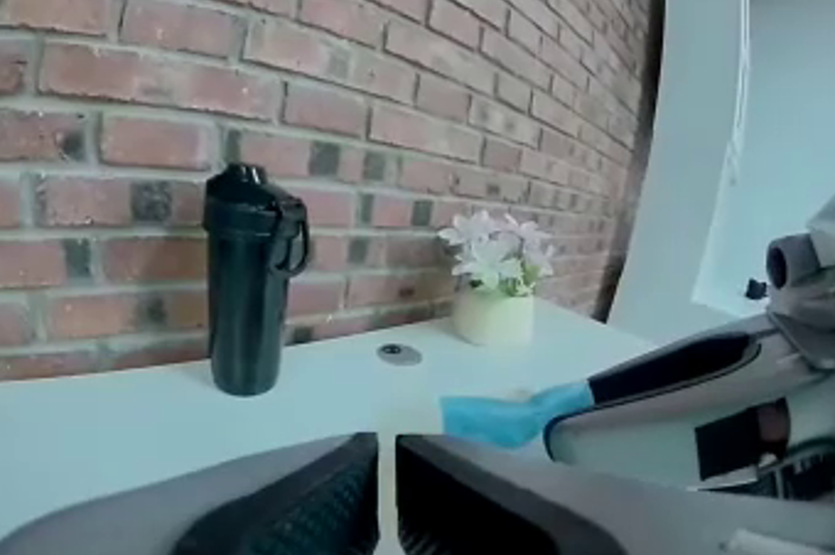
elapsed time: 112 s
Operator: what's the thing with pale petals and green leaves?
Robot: a potted flower plant
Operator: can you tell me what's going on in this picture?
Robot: a robot gripper is over a white table with a black bottle, a pot of pale flowers and a blue cloth-like item held by another gripper, in front of a brick wall.
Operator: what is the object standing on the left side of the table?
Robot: a black bottle with a lid
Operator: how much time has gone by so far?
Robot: 112 seconds have gone by.
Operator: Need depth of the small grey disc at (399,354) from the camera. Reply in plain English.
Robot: I'd say 46.1 centimetres.
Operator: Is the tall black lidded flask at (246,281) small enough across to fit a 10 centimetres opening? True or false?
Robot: true
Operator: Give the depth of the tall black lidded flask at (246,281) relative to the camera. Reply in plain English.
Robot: Roughly 29.8 centimetres.
